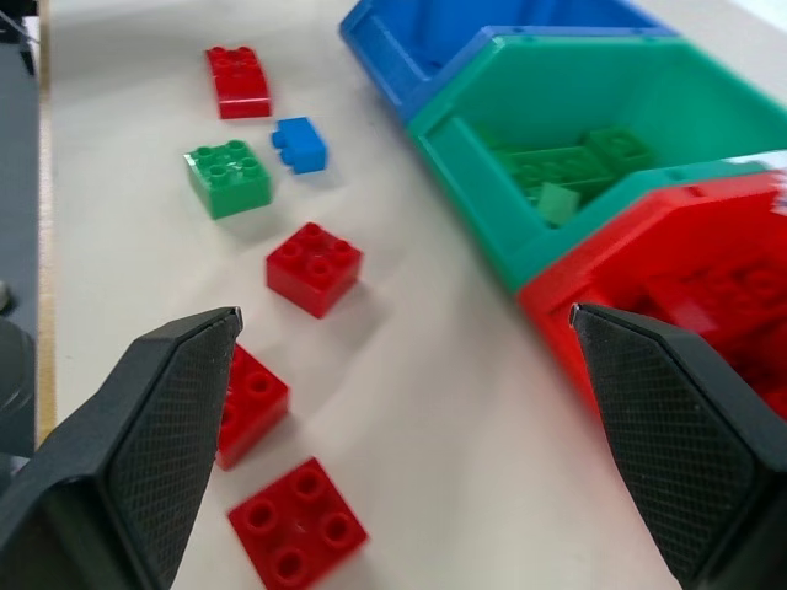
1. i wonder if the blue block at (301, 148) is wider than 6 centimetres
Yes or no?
no
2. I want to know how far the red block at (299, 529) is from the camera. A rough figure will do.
about 14 centimetres
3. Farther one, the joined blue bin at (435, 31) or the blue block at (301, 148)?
the joined blue bin
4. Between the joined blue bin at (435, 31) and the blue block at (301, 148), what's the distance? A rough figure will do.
about 14 centimetres
